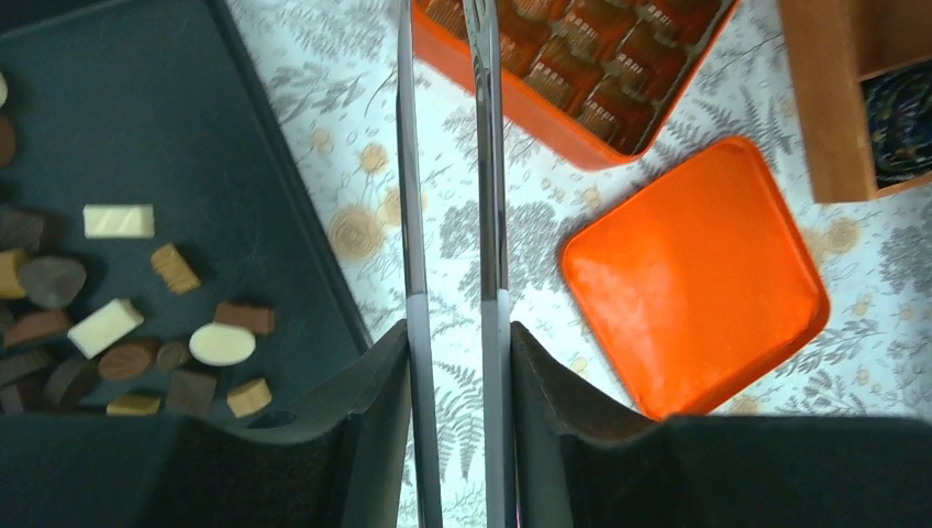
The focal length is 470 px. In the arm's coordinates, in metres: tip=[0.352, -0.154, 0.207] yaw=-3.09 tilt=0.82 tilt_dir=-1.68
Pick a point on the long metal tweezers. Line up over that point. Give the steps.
Long metal tweezers: at (419, 305)
Where the gripper would land: (461, 328)
Error right in the picture: about -0.014 m
Error up in the picture: about 0.011 m
Picture right, in the arm's axes = (cos(yaw), sin(yaw)) = (cos(-3.09), sin(-3.09)) = (-0.999, -0.052)
Picture up, in the arm's axes = (-sin(yaw), cos(yaw)) = (0.052, -0.999)
Move = error right * picture right + error up * picture up = -0.014 * (-0.999, -0.052) + 0.011 * (0.052, -0.999) = (0.015, -0.010) m
Target = tip + move = (0.352, -0.154) + (0.015, -0.010) = (0.367, -0.164) m
Distance to move = sqrt(0.015^2 + (-0.010)^2) = 0.018 m
Lined up to begin with (within 0.02 m)? 0.018 < 0.02, so yes
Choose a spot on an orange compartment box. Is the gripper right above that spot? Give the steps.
Orange compartment box: at (577, 43)
Where the gripper would land: (461, 328)
Error right in the picture: about 0.108 m
Error up in the picture: about 0.165 m
Picture right, in the arm's axes = (cos(yaw), sin(yaw)) = (cos(-3.09), sin(-3.09)) = (-0.999, -0.052)
Picture up, in the arm's axes = (-sin(yaw), cos(yaw)) = (0.052, -0.999)
Move = error right * picture right + error up * picture up = 0.108 * (-0.999, -0.052) + 0.165 * (0.052, -0.999) = (-0.099, -0.170) m
Target = tip + move = (0.352, -0.154) + (-0.099, -0.170) = (0.253, -0.324) m
Distance to move = sqrt((-0.099)^2 + (-0.170)^2) = 0.197 m
Lined up (within 0.02 m)? 0.197 >= 0.02, so no
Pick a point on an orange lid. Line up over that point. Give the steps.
Orange lid: at (690, 272)
Where the gripper would land: (461, 328)
Error right in the picture: about 0.214 m
Error up in the picture: about 0.003 m
Picture right, in the arm's axes = (cos(yaw), sin(yaw)) = (cos(-3.09), sin(-3.09)) = (-0.999, -0.052)
Picture up, in the arm's axes = (-sin(yaw), cos(yaw)) = (0.052, -0.999)
Move = error right * picture right + error up * picture up = 0.214 * (-0.999, -0.052) + 0.003 * (0.052, -0.999) = (-0.214, -0.014) m
Target = tip + move = (0.352, -0.154) + (-0.214, -0.014) = (0.138, -0.168) m
Distance to move = sqrt((-0.214)^2 + (-0.014)^2) = 0.214 m
Lined up to begin with (within 0.02 m)? 0.214 >= 0.02, so no
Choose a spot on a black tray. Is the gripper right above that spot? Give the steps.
Black tray: at (137, 109)
Where the gripper would land: (461, 328)
Error right in the picture: about -0.185 m
Error up in the picture: about 0.114 m
Picture right, in the arm's axes = (cos(yaw), sin(yaw)) = (cos(-3.09), sin(-3.09)) = (-0.999, -0.052)
Picture up, in the arm's axes = (-sin(yaw), cos(yaw)) = (0.052, -0.999)
Move = error right * picture right + error up * picture up = -0.185 * (-0.999, -0.052) + 0.114 * (0.052, -0.999) = (0.191, -0.104) m
Target = tip + move = (0.352, -0.154) + (0.191, -0.104) = (0.543, -0.258) m
Distance to move = sqrt(0.191^2 + (-0.104)^2) = 0.217 m
Lined up (within 0.02 m)? 0.217 >= 0.02, so no
